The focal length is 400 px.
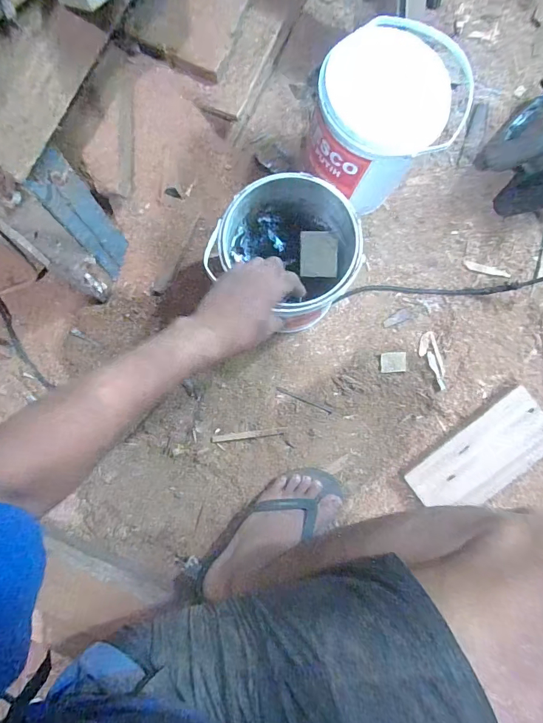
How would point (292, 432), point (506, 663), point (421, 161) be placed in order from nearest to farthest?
point (506, 663) → point (292, 432) → point (421, 161)

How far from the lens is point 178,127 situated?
24.95 inches

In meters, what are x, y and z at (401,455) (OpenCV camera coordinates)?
(0.222, 0.162, 0.678)

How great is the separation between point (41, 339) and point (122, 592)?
0.43 meters

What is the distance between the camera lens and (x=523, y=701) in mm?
234

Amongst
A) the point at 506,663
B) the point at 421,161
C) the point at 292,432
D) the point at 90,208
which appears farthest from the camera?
the point at 421,161

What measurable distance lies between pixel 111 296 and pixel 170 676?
1.766 ft

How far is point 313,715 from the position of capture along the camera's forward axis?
28.2 centimetres

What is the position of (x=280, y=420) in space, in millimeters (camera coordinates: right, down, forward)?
(15, 101, 675)

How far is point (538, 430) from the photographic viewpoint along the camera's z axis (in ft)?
2.12

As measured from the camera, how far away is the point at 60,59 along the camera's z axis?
368 millimetres

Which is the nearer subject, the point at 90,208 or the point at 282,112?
the point at 90,208

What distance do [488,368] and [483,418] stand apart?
93mm

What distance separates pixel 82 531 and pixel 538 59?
48.99 inches

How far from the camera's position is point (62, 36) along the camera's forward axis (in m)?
0.36

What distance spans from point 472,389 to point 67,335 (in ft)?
2.30

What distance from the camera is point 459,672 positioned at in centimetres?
24.8

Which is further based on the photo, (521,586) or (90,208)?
(90,208)

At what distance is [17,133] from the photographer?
0.37 metres

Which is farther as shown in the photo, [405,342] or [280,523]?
[405,342]

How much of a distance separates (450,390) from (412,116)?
0.43 meters

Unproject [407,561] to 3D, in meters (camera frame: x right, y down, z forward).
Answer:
(0.106, 0.156, 0.307)

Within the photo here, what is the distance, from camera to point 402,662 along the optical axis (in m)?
0.26
